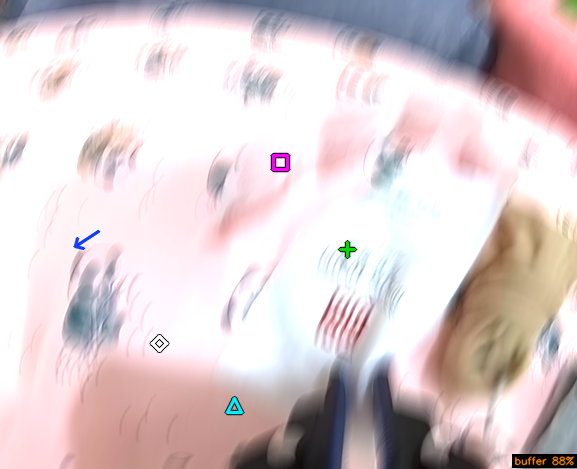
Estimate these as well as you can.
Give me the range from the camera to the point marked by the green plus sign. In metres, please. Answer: 0.123 metres
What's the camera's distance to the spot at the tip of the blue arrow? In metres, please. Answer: 0.137 metres
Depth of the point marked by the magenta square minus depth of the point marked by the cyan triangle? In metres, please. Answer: 0.030 metres
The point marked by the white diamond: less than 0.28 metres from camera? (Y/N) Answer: Y
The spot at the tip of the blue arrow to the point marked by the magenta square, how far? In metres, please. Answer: 0.094 metres
